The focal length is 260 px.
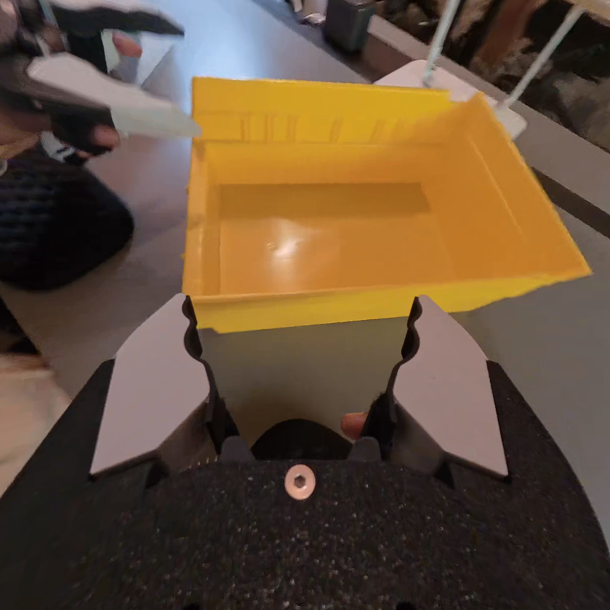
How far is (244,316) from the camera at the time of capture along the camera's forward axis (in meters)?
0.190

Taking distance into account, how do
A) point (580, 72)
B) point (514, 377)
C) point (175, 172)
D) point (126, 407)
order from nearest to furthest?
point (126, 407) → point (514, 377) → point (175, 172) → point (580, 72)

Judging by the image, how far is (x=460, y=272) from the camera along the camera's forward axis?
0.935 feet

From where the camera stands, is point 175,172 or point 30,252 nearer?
point 30,252

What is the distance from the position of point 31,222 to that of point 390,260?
1.180 feet

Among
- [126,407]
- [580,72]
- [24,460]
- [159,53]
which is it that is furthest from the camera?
[580,72]

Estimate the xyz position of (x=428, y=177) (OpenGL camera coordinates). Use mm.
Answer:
(158, 164, -328)

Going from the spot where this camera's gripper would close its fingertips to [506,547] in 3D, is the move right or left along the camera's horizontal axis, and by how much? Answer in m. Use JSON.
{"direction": "right", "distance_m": 0.036}

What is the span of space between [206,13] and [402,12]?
2397mm

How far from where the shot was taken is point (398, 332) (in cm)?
26.0

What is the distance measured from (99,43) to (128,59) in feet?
0.726

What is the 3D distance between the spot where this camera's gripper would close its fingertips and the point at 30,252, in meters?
0.264

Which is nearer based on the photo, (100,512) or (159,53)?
(100,512)

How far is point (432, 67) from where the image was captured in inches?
16.76

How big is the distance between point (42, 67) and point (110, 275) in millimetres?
153

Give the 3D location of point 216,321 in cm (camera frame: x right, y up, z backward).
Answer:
(-6.8, -1.3, -19.7)

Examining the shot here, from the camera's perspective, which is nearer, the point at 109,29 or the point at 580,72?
the point at 109,29

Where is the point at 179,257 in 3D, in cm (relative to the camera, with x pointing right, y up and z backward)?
(-13.0, 4.9, -26.6)

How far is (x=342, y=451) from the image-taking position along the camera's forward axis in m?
0.202

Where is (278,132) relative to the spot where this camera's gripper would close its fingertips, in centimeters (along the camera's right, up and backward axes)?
(-2.5, 16.8, -11.7)

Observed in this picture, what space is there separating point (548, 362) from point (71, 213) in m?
0.501

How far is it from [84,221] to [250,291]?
17.3cm

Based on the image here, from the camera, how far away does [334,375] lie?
23.7cm

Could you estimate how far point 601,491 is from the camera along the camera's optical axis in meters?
0.220

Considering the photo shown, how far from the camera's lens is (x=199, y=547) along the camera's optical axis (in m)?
0.042

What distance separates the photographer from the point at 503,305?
0.285m

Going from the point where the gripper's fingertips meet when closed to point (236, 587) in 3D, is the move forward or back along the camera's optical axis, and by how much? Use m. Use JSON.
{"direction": "back", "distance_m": 0.106}
